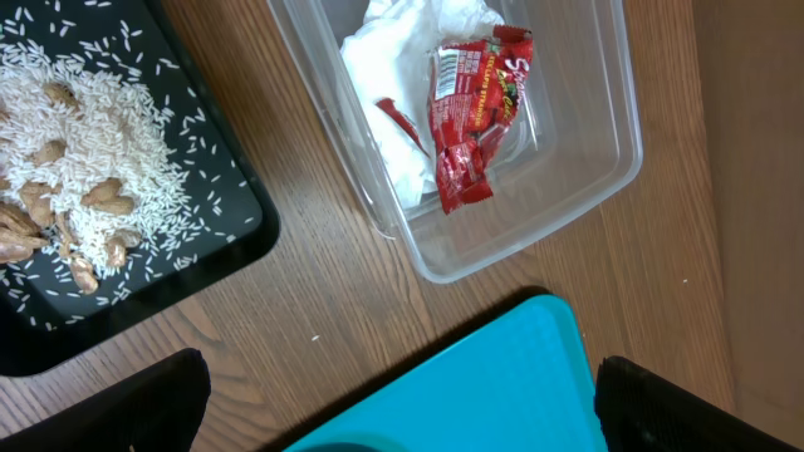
Estimate the distance between the fingertips and the small red snack wrapper near (481, 69). Report lengths in cm. Round it. -> Approximately 23 cm.
How far away does the black tray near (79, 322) sit from the point where this was shot, in cm? Round it. -> Its depth is about 27 cm.
How much lateral travel brings the tool tip in line with the black tray, in cm? Round it. -> Approximately 22 cm left.
